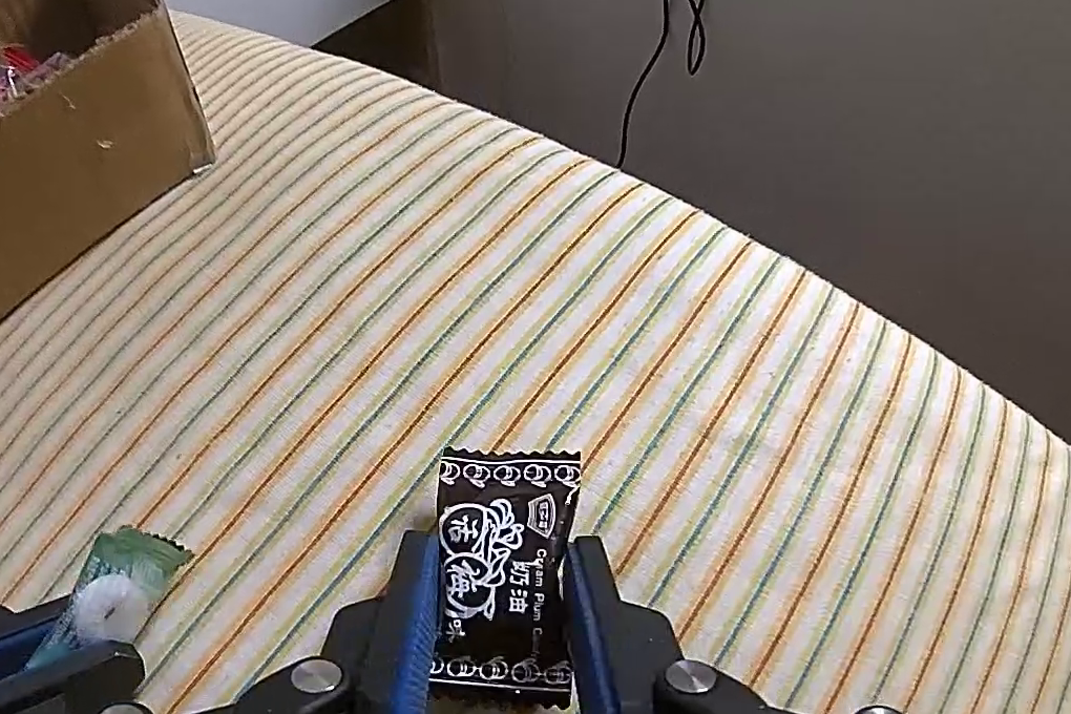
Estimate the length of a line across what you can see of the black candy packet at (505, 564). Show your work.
Real size ≈ 4.8 cm
Endpoints: (501, 699), (509, 452)
Apparent size = √((509 − 501)² + (699 − 452)²) = 247 px
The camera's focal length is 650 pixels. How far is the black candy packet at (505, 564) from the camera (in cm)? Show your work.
Depth = focal length × real size ÷ apparent size = 650 × 4.8 ÷ 247 = 12.6 cm
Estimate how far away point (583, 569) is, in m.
0.11
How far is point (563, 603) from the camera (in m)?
0.12
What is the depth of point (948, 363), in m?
0.15
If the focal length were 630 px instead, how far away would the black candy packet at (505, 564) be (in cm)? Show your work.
Depth = focal length × real size ÷ apparent size = 630 × 4.8 ÷ 247 = 12.2 cm
